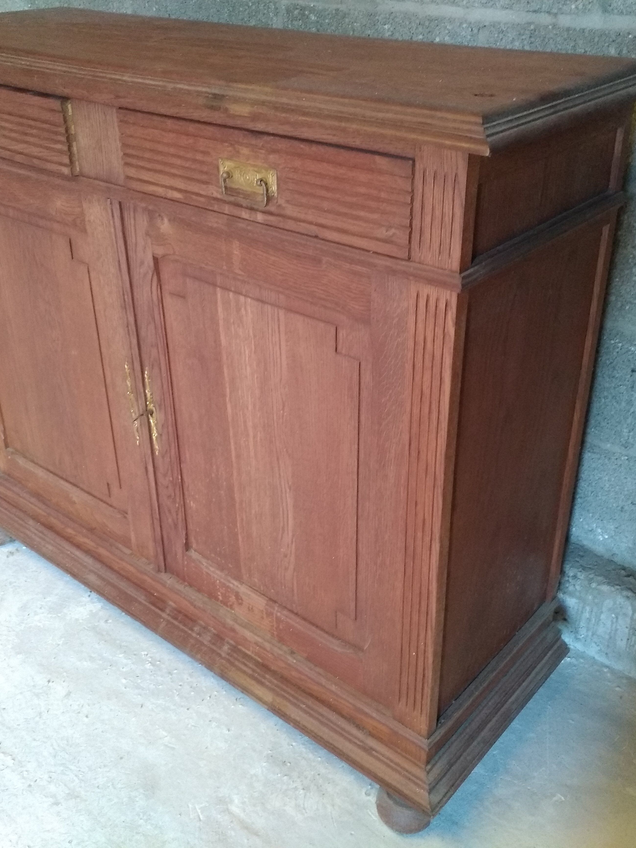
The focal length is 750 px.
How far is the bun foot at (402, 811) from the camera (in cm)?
125.4
